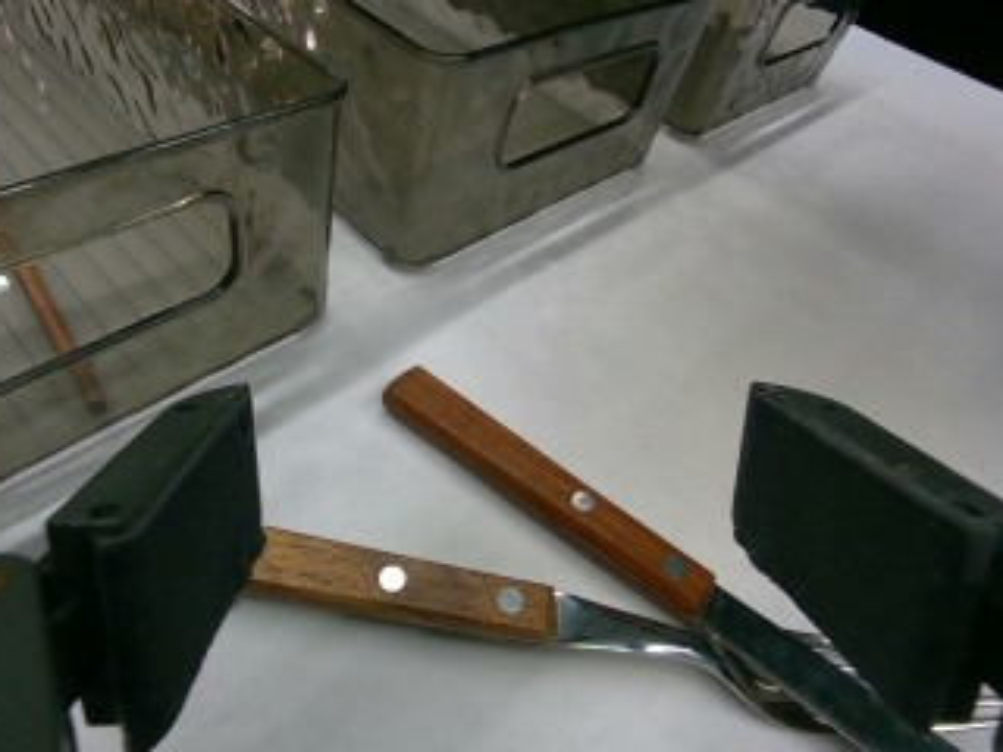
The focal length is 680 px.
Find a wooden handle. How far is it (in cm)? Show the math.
Location: (424, 402)
Edges: (395, 383), (705, 602)
Size in pixels = √((705 − 395)² + (602 − 383)²) = 380 px
True size ≈ 9.7 cm
Depth = focal length × true size ÷ size in pixels = 680 × 9.7 ÷ 380 = 17.4 cm
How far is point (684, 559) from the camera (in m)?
0.17
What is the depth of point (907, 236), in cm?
31.2
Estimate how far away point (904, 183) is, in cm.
34.6
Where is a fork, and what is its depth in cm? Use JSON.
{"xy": [358, 581], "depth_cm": 15.2}
